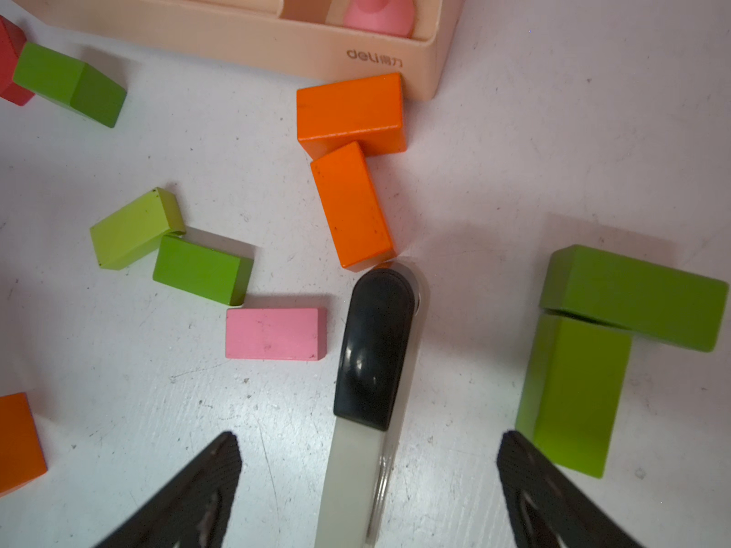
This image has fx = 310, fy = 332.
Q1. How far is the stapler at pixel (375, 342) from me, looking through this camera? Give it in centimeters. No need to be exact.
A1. 13 cm

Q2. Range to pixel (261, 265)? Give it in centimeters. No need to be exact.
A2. 20 cm

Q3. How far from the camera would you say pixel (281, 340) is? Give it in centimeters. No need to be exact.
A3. 18 cm

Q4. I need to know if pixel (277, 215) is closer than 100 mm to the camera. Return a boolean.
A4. false

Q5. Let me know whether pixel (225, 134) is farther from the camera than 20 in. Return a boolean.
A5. false

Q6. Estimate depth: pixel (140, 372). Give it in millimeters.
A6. 217 mm

